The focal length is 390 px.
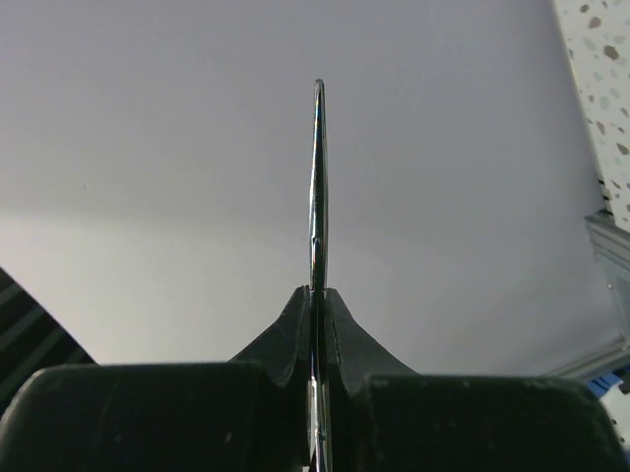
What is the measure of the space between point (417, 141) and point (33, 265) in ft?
2.139

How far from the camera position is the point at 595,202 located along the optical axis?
0.639 metres

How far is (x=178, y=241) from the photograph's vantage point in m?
0.629

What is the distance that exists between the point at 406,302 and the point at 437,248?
4.57 inches

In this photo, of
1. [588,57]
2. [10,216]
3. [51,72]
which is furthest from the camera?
[10,216]

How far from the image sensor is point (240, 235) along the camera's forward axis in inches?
24.82

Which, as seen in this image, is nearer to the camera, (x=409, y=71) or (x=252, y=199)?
(x=409, y=71)

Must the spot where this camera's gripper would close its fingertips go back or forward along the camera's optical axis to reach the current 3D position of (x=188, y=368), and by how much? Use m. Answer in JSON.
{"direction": "back", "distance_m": 0.115}

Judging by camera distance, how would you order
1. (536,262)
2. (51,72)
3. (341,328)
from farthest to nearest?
(536,262) > (51,72) > (341,328)

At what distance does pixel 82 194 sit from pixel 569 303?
0.866 metres

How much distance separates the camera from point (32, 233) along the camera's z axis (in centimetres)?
60.9

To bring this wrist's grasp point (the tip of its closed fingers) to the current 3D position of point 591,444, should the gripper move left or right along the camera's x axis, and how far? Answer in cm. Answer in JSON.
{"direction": "right", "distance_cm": 2.2}

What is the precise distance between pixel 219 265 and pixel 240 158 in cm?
18.5

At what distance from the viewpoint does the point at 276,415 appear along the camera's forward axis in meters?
0.049

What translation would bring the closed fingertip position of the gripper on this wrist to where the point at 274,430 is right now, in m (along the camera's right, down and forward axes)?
(-0.005, 0.006, -0.101)

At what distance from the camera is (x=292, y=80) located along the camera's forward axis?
54.0 centimetres

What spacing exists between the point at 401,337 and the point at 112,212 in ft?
1.788

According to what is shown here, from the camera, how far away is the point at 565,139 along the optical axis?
1.941 feet

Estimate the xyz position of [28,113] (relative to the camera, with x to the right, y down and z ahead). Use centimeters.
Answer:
(-41.2, -18.0, 53.4)

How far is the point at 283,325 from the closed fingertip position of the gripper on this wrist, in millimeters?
53

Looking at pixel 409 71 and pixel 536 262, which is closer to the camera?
pixel 409 71

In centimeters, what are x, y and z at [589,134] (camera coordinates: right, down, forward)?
(37.9, -15.4, 54.4)

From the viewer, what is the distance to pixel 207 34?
1.681 ft

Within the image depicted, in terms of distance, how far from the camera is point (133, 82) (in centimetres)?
52.9

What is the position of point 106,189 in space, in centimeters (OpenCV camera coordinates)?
(-33.0, -8.1, 58.6)

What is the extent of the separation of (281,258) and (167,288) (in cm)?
20.4

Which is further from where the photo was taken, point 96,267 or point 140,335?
point 140,335
